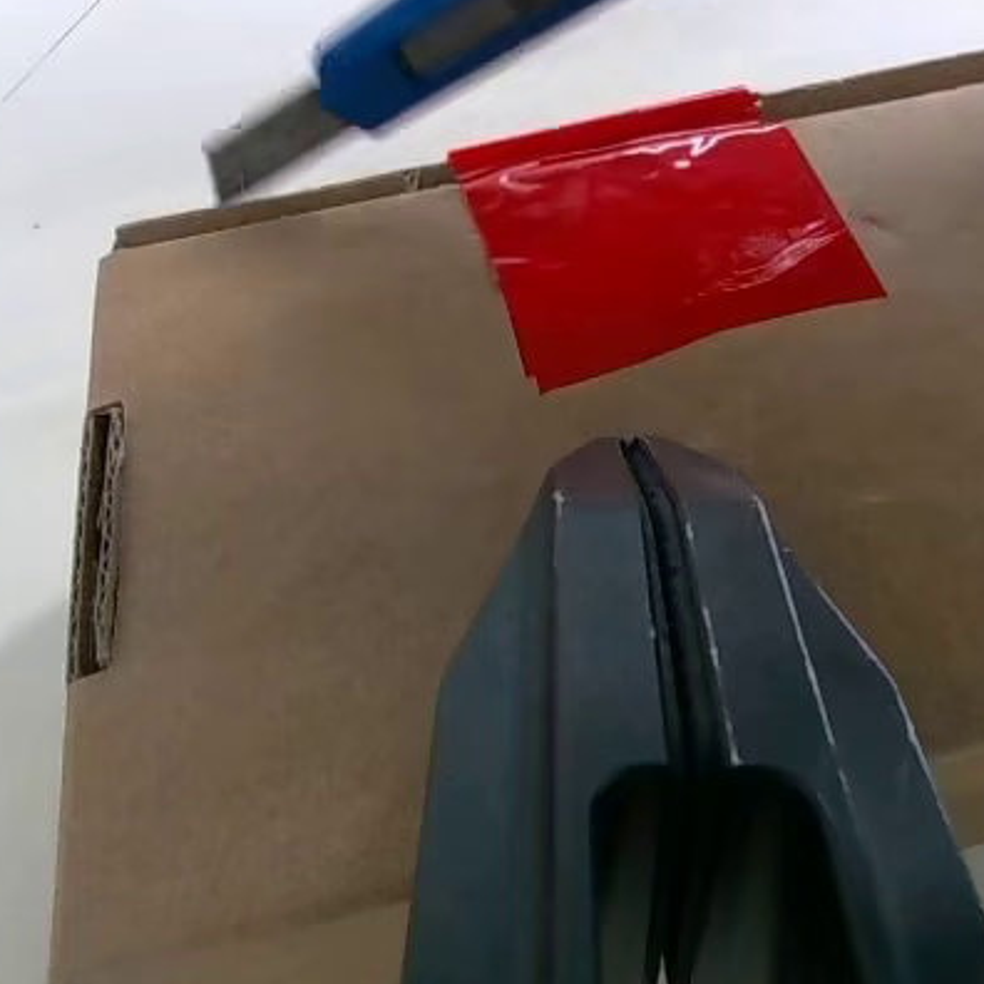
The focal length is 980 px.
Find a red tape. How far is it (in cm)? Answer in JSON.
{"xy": [644, 232], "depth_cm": 14.1}
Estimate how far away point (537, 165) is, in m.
0.153
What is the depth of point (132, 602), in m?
0.105
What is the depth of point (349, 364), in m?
0.127
